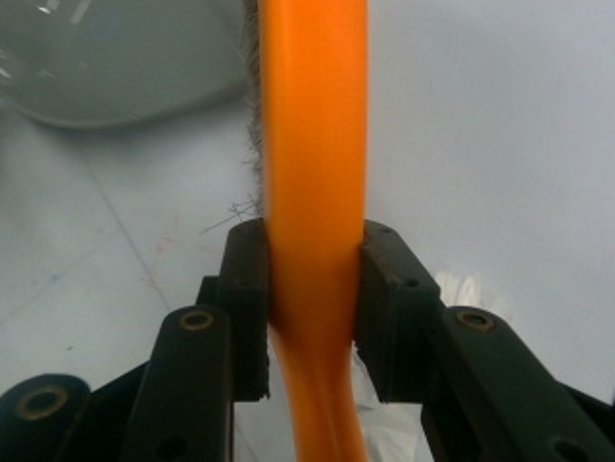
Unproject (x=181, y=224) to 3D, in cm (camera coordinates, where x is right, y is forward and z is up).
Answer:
(-6.0, 19.3, 0.3)

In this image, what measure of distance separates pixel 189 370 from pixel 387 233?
0.059m

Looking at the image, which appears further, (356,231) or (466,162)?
(466,162)

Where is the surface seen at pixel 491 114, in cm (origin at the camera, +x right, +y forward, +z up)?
(7.5, 17.9, 4.8)

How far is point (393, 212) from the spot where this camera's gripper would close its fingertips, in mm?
75

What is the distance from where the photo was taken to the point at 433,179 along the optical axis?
177mm

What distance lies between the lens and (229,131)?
0.655 feet

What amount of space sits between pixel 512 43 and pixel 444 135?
0.163 ft

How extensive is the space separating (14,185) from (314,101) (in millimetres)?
205

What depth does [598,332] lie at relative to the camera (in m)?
0.155

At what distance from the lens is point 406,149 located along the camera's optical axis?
182mm

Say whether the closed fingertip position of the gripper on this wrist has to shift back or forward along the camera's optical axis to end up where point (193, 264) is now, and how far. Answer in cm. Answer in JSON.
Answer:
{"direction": "forward", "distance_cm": 7.4}

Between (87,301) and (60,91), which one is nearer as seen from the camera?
(87,301)

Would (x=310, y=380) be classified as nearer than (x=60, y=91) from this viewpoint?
Yes

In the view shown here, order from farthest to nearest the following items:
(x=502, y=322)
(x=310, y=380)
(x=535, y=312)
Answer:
1. (x=535, y=312)
2. (x=310, y=380)
3. (x=502, y=322)

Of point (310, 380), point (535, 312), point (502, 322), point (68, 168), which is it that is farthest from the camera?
point (68, 168)

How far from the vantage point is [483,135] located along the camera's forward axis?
17.8 cm

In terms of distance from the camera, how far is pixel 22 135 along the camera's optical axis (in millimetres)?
218

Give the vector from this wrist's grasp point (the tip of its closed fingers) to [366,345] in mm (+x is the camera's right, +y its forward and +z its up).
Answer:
(13, -23, -18)

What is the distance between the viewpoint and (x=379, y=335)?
0.082 meters

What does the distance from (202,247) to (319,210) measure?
0.112 meters

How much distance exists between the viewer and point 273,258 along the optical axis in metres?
0.094

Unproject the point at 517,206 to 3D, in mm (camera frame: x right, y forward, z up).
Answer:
(81, 168, 9)

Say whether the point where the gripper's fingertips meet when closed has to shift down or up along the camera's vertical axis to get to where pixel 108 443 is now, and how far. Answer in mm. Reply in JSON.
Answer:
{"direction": "down", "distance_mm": 25}

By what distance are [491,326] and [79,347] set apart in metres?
0.182

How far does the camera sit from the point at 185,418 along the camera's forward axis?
50mm

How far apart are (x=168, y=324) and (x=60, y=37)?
24.0 cm
